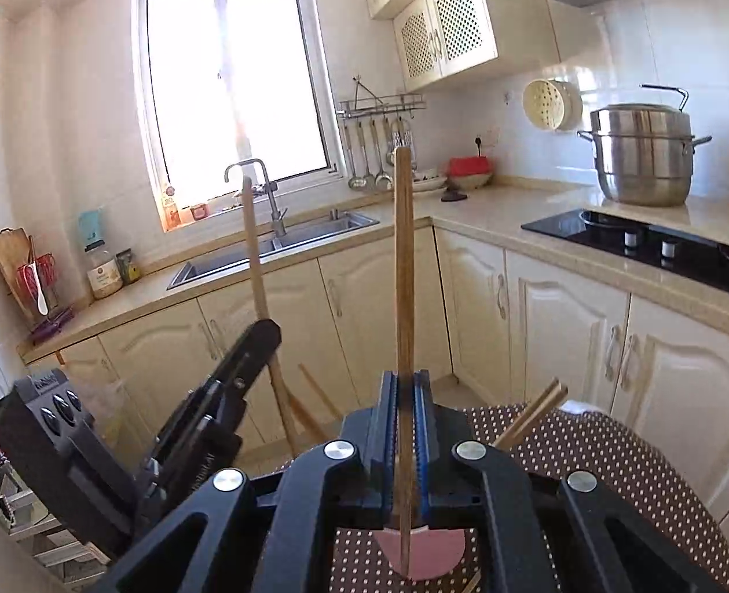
the spot at x=534, y=40 depth value = 929 mm
measured distance the spot at x=429, y=334 to the pink cup at x=423, y=557 = 1194 mm
distance camera to the black cooktop at x=669, y=250 = 501 mm
the pink cup at x=423, y=557 depth estimate = 233 mm
lens-to-spot at x=368, y=76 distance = 1521 mm
nearer the camera, the spot at x=609, y=40 or the steel steamer pot at x=643, y=155 = the steel steamer pot at x=643, y=155
measured depth of the spot at x=358, y=495 = 66 mm
